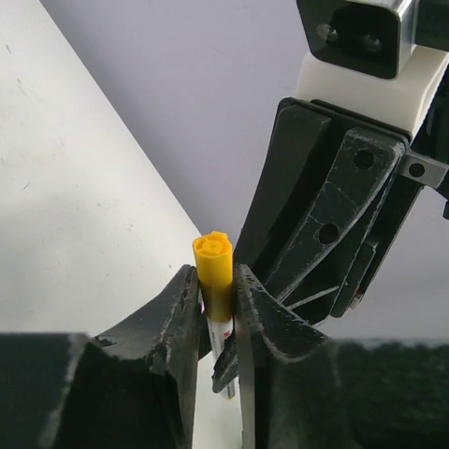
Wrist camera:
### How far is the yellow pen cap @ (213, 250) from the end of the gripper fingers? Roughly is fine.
4 cm

